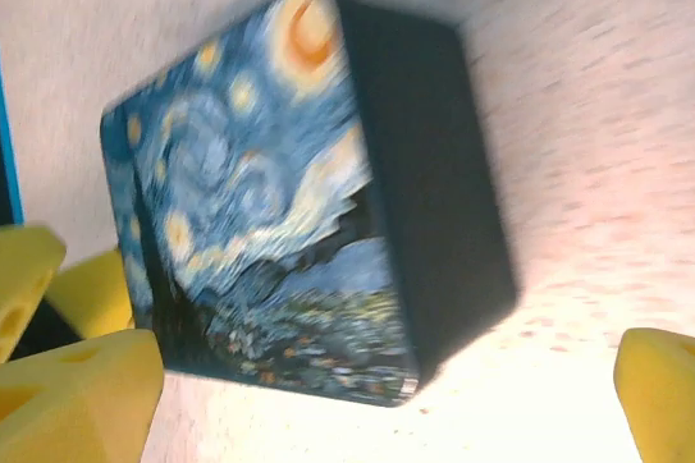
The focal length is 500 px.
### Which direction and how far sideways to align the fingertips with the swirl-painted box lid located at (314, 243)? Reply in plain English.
0.9 inches to the left to line up with the swirl-painted box lid located at (314, 243).

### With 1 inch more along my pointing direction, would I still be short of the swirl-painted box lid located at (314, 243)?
Yep

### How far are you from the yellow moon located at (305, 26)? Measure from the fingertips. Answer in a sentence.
It measures 3.9 inches.

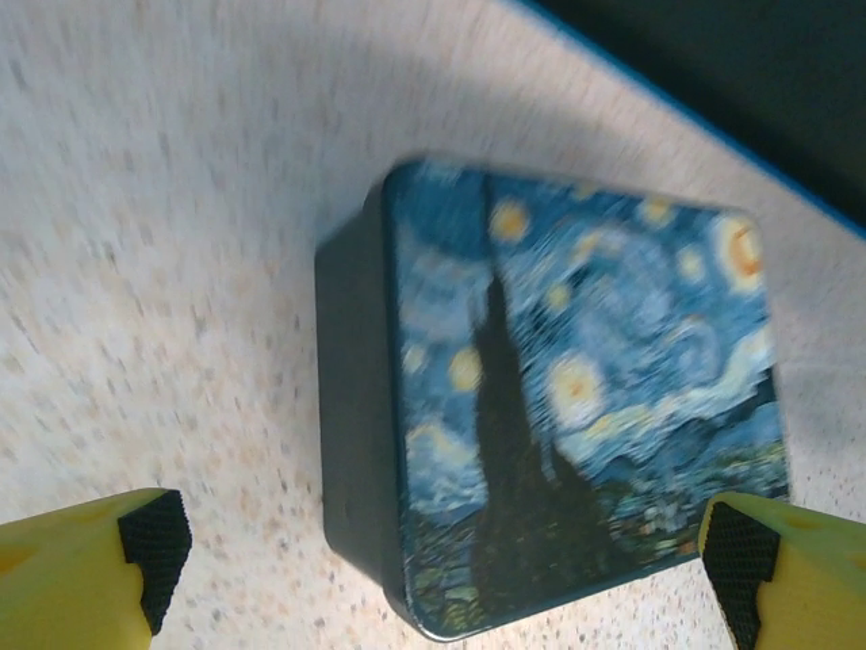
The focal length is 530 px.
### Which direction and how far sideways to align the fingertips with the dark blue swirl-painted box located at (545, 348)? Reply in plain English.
1.2 inches to the right to line up with the dark blue swirl-painted box located at (545, 348).

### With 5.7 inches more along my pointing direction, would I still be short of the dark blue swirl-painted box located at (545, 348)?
Nope

